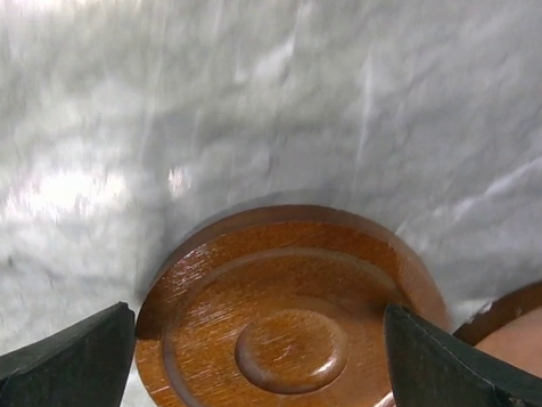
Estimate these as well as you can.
Input: lateral delta fingertips to the brown coaster @ (261, 353)
No need to be exact.
Output: 1 millimeter right
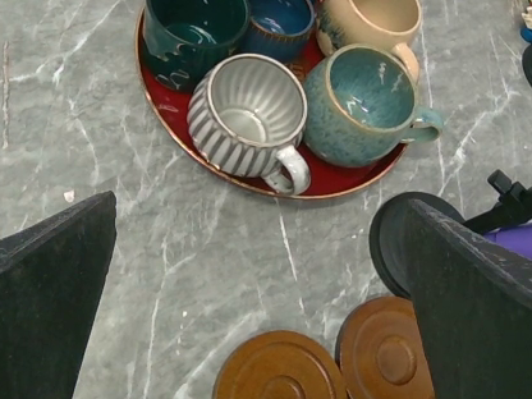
Input: lateral delta fingertips to the brown coaster @ (280, 394)
No need to be exact.
Output: 9 millimeters right
